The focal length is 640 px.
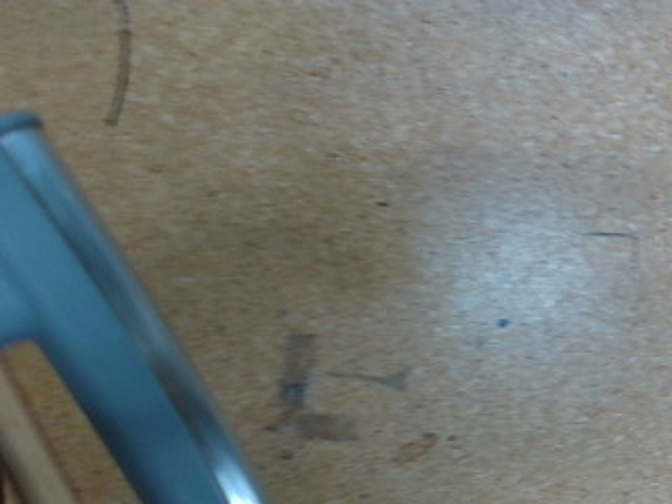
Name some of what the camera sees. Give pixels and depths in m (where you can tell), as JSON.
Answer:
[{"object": "slanted blue-grey bar", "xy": [95, 316]}, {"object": "tabletop", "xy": [465, 190], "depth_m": 0.213}]

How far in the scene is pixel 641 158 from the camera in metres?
0.20

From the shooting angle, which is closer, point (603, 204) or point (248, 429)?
point (603, 204)

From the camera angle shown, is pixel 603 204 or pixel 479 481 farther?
pixel 479 481

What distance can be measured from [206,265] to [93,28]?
8.8 cm

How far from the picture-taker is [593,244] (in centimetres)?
21.2

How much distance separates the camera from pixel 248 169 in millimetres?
221

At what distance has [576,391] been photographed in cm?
22.7

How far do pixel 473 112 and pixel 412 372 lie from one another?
9.5 cm

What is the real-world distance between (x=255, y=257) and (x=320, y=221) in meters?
0.03

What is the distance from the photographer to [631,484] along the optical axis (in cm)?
23.4

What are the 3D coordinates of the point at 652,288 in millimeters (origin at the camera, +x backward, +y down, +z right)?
(-213, 13, 100)

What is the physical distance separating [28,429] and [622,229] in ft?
0.78

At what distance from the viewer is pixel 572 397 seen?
228 millimetres

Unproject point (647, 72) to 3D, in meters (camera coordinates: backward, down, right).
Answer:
(-0.195, -0.054, 0.091)

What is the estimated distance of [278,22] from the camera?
0.21m

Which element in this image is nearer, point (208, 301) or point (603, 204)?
point (603, 204)

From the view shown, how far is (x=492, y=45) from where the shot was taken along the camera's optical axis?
0.655 ft
